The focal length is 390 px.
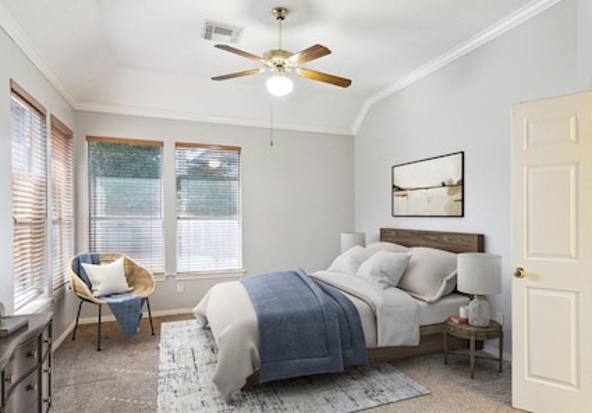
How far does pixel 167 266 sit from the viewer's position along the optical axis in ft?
17.3

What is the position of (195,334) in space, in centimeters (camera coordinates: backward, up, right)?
(-433, -143, -111)

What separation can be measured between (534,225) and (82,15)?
3.84 metres

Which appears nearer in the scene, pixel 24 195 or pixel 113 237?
pixel 24 195

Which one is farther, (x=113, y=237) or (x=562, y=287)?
(x=113, y=237)

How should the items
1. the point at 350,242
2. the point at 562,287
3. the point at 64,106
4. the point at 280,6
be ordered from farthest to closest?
1. the point at 350,242
2. the point at 64,106
3. the point at 280,6
4. the point at 562,287

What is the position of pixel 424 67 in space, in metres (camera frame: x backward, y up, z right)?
(-4.54, 1.60, 1.48)

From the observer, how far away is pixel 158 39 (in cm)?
397

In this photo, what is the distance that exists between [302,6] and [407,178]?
2.44 m

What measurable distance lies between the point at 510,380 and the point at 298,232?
352 cm

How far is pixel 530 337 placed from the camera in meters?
2.62

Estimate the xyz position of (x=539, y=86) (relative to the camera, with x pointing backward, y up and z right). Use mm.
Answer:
(-3191, 975, 2002)

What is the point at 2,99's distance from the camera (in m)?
2.77

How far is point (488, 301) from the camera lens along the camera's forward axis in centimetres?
359

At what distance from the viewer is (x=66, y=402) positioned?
2815mm

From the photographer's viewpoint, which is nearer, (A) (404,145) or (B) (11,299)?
(B) (11,299)

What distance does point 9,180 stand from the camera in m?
2.87

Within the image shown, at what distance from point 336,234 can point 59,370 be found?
4009 mm

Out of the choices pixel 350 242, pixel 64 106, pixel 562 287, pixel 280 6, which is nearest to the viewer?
pixel 562 287

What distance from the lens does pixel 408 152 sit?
16.1 ft

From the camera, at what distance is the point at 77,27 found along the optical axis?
343cm

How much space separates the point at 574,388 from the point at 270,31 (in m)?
3.72

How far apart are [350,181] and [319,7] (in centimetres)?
332
